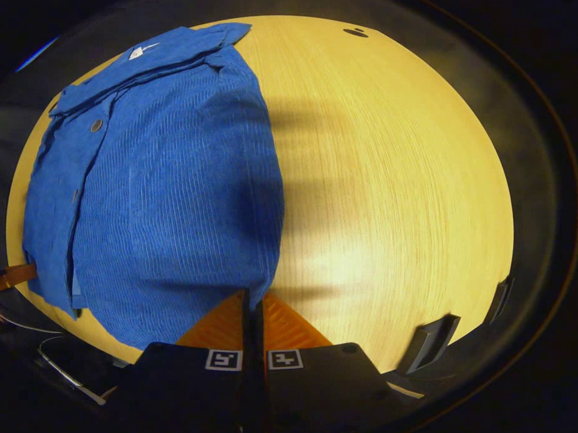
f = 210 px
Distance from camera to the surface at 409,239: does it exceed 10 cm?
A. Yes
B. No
A
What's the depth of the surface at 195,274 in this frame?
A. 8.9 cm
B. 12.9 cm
B
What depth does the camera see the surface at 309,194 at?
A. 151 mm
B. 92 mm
A
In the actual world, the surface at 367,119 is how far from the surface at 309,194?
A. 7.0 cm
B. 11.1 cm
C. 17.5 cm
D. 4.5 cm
B
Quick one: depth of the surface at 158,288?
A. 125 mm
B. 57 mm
A
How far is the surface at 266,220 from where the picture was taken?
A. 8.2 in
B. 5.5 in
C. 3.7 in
B
